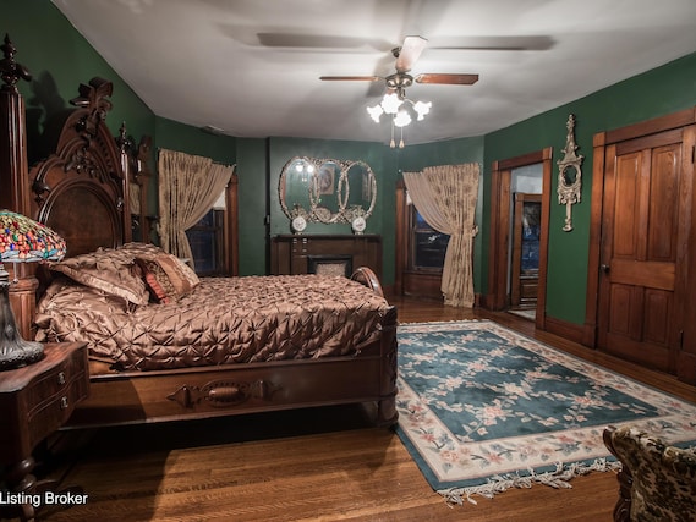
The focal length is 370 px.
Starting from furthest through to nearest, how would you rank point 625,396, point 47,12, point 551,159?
1. point 551,159
2. point 625,396
3. point 47,12

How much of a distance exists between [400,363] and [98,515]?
2419mm

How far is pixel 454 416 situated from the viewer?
2.50 m

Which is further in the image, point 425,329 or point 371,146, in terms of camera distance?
point 371,146

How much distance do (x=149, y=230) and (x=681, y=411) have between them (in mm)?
5188

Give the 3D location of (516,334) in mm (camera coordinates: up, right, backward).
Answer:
(-868, 1991, -4394)

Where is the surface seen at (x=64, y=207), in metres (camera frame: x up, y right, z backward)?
(0.34, -1.81, -2.32)

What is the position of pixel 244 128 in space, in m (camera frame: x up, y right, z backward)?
(1.93, -1.52, -5.35)

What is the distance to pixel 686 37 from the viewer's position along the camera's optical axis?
110 inches

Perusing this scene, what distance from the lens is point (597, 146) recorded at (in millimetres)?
3898

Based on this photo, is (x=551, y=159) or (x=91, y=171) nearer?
(x=91, y=171)

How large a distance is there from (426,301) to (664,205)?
3.52 m

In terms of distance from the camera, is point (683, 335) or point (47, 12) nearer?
point (47, 12)

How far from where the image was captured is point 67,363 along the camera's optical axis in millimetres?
1602

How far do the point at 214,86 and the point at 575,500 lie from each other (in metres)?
4.26

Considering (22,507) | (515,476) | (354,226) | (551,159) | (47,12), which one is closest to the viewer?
(22,507)

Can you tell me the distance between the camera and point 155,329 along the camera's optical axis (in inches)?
78.1

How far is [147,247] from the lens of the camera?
304 cm

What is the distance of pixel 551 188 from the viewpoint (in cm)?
456

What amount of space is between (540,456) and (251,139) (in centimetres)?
558

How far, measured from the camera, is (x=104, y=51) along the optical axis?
3008 millimetres

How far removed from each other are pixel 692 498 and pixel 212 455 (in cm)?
204

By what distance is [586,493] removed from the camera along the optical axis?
1.80 metres
